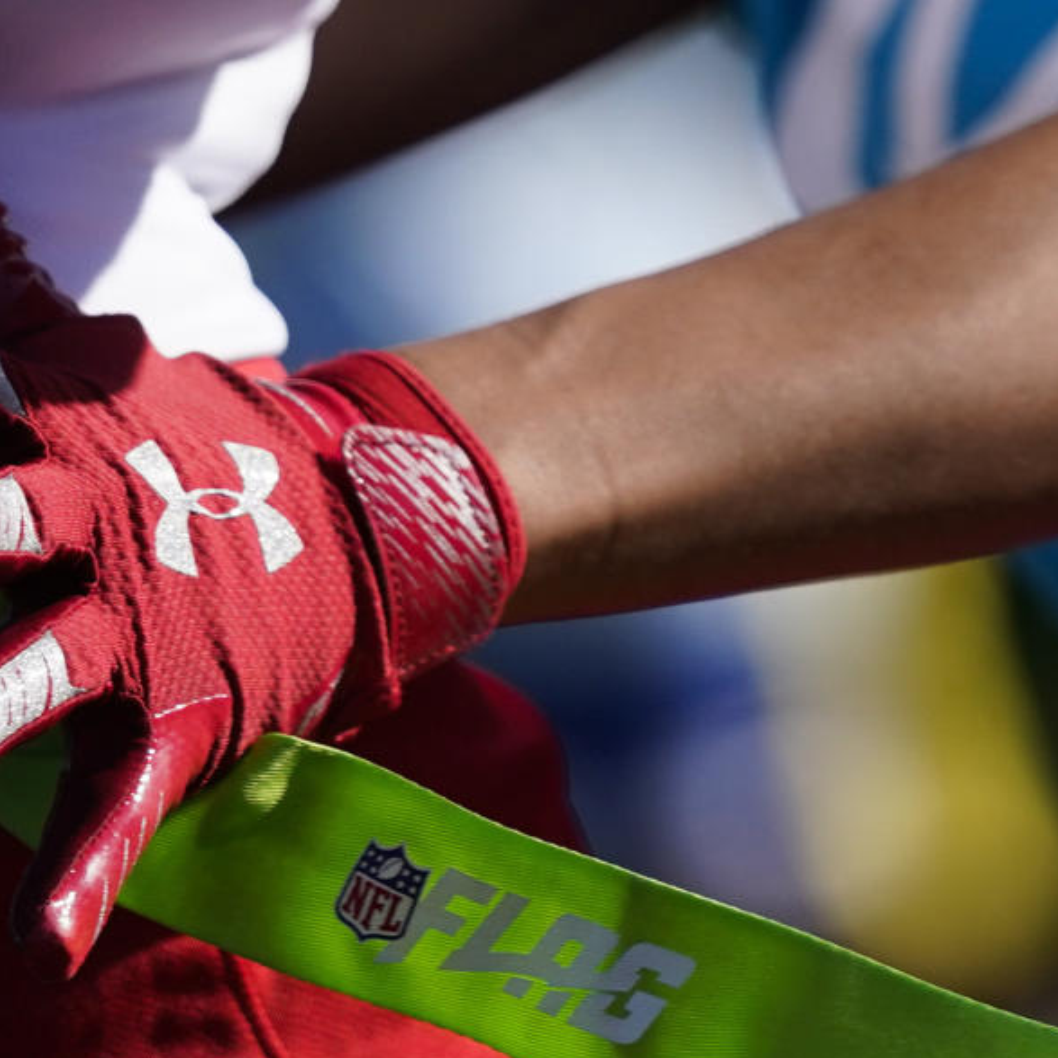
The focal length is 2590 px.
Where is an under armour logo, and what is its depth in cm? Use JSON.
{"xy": [195, 503], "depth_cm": 65.9}
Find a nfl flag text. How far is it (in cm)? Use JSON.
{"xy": [492, 921], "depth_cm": 69.5}
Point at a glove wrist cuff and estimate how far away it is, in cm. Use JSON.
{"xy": [424, 509], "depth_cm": 69.0}
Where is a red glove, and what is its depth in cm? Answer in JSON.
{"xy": [154, 550], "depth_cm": 64.7}
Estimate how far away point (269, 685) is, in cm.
66.5
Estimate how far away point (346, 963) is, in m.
0.69
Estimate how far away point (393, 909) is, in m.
0.69
